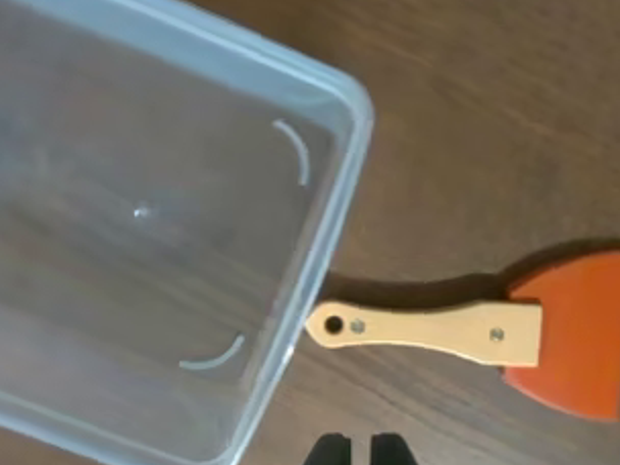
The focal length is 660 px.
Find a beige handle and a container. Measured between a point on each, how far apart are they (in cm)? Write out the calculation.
Beige handle: pixel (484, 331), depth ≈ 36.3 cm
Container: pixel (35, 166), depth ≈ 36.2 cm
Difference in the image plane ≈ 26.2 cm
Depth difference = 36.3 - 36.2 = 0.1 cm
Straight-line distance = sqrt(difference in the image plane^2 + depth difference^2) = sqrt(26.2^2 + 0.1^2) = 26.2 cm
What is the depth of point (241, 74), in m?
0.352
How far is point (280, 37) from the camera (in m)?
0.368
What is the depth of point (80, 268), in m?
0.365
